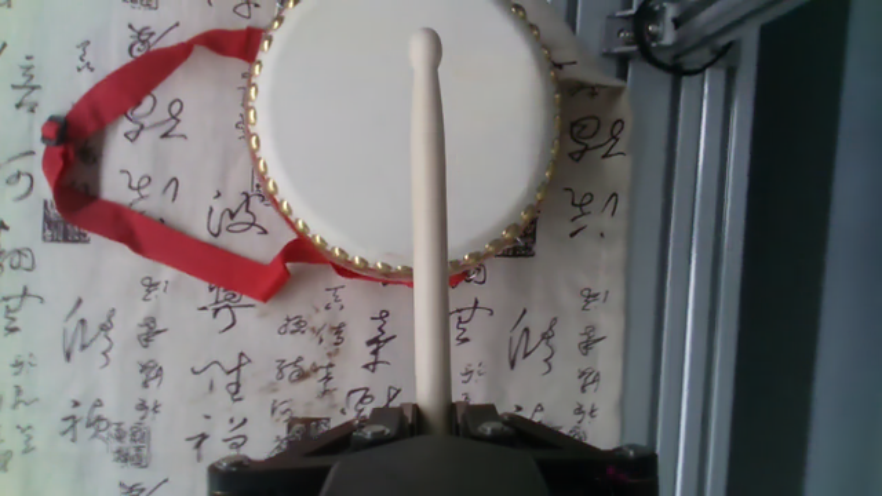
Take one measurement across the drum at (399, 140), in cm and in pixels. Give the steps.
Actual span ~ 16.2 cm
Edge pixels: (248, 140), (558, 140)
Apparent span = 558 - 248 = 310 px
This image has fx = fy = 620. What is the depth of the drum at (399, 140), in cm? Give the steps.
Depth = focal length * actual span / apparent span = 620 * 16.2 / 310 = 32.4 cm
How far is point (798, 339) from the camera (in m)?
0.587
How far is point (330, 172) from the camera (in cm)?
31.7
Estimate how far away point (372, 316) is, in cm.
43.6
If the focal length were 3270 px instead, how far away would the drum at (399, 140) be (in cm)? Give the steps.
Depth = focal length * actual span / apparent span = 3270 * 16.2 / 310 = 170.9 cm
